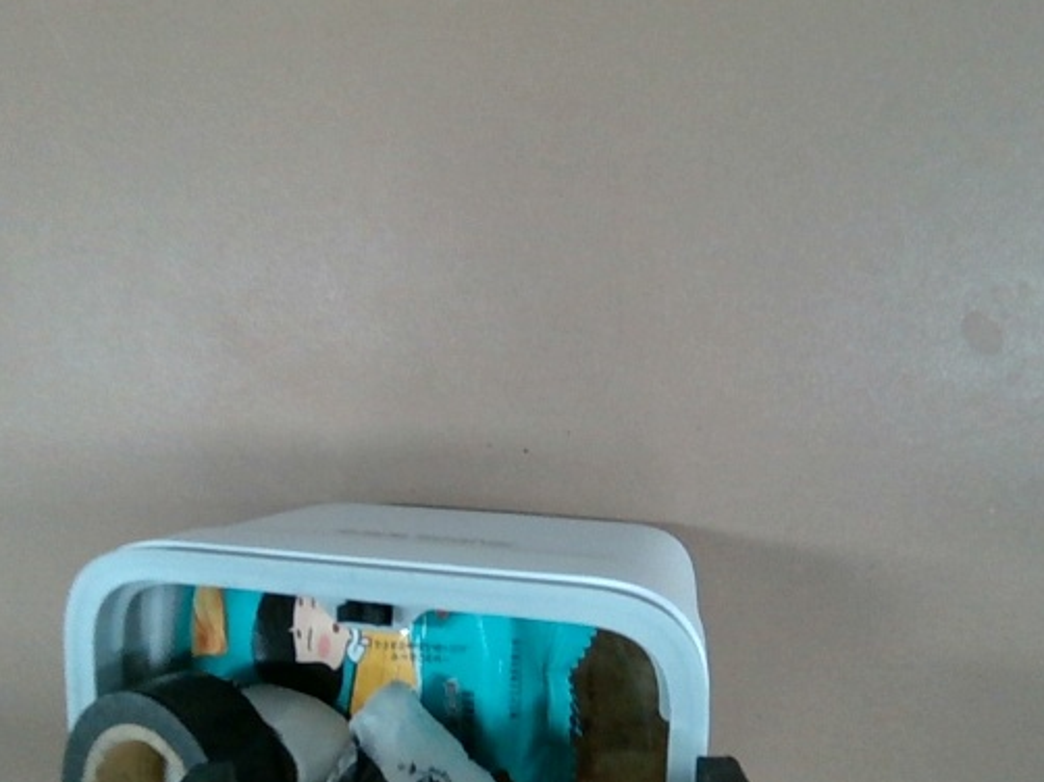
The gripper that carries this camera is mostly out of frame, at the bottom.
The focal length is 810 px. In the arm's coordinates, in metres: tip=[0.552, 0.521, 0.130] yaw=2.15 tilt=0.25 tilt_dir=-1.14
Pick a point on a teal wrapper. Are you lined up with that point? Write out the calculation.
Teal wrapper: pixel (473, 679)
Going straight down, the gripper lands at: (499, 731)
Gap right in the image ≈ -0.006 m
Gap up in the image ≈ 0.013 m
Image right, in the arm's axes = (cos(yaw), sin(yaw)) = (cos(2.15), sin(2.15)) = (-0.547, 0.837)
Image up, in the arm's axes = (-sin(yaw), cos(yaw)) = (-0.837, -0.547)
Move = gap right × image right + gap up × image up = -0.006 × (-0.547, 0.837) + 0.013 × (-0.837, -0.547) = (-0.008, -0.012) m
Goal = tip + move = (0.552, 0.521) + (-0.008, -0.012) = (0.544, 0.509) m
Length of the move = √((-0.008)² + (-0.012)²) = 0.014 m
Lined up (within 0.02 m)? 0.014 < 0.02, so yes
